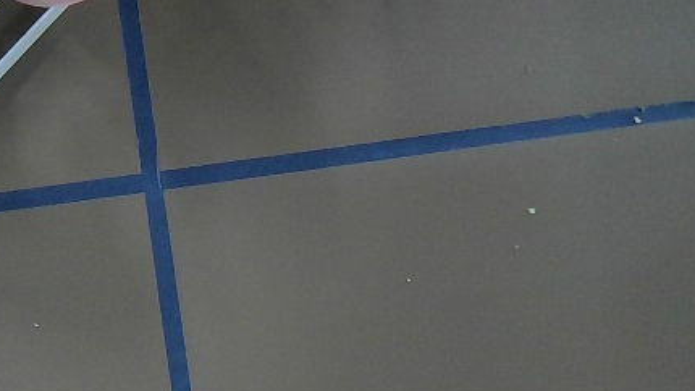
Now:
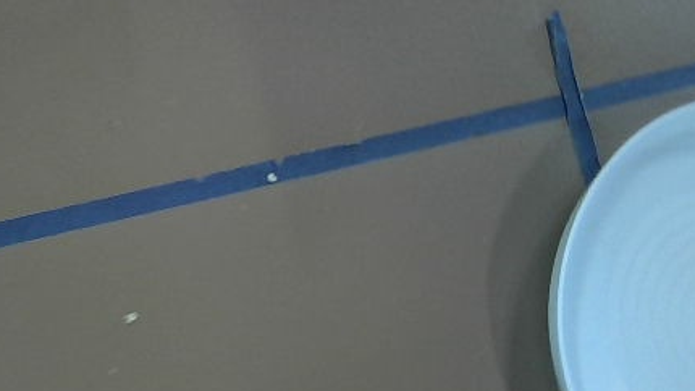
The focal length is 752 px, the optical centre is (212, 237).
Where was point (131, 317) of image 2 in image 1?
[532, 210]
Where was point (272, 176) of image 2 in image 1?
[637, 119]
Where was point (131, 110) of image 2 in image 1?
[541, 60]
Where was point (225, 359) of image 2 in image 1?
[594, 249]
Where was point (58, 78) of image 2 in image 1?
[492, 31]
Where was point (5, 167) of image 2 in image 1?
[452, 93]
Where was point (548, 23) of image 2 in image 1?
out of view
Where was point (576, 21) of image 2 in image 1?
out of view
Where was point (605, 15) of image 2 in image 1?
out of view
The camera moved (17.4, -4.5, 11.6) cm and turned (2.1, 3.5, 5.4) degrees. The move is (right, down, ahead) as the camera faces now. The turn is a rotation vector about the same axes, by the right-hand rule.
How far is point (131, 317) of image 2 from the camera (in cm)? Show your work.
Match in image 1: (532, 210)
Lens distortion: small
Corrected for the turn = (532, 210) rotated by (-2.1, -3.5, -5.4) degrees = (476, 211)
Disparity in x = 476 - 131 = 345 px
Pixels from centre = 476 - 212 = 264 px
Depth = (focal length * move right - pixels from centre * move ahead) / disparity = (752 * 17.4 - 264 * 11.6) / 345 = (13084.8 - 3062.4) / 345 = 10022.4 / 345 = 29.1 cm
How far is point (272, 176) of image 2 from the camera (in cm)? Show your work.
Match in image 1: (637, 119)
Lens distortion: small
Corrected for the turn = (637, 119) rotated by (-2.1, -3.5, -5.4) degrees = (565, 114)
Disparity in x = 565 - 272 = 293 px
Pixels from centre = 565 - 212 = 353 px
Depth = (focal length * move right - pixels from centre * move ahead) / disparity = (752 * 17.4 - 353 * 11.6) / 293 = (13084.8 - 4094.8) / 293 = 8990 / 293 = 30.7 cm
